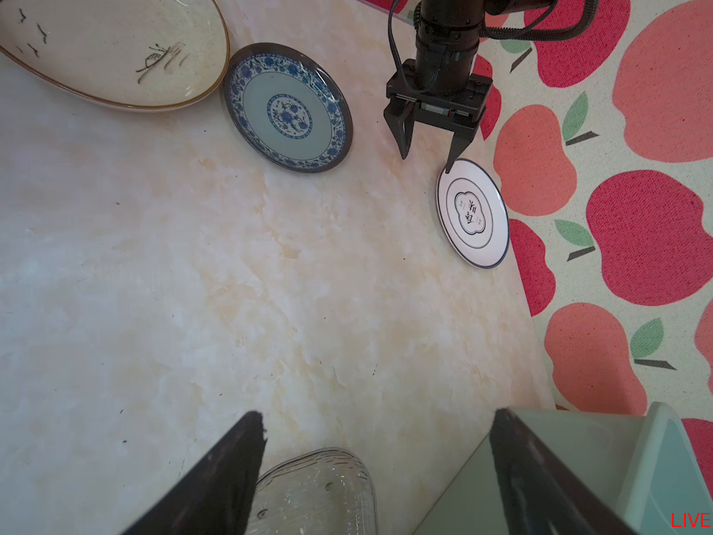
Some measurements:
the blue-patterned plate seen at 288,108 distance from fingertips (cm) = 35.5
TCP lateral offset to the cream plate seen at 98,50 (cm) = left by 24.0
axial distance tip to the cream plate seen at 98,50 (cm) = 24.9
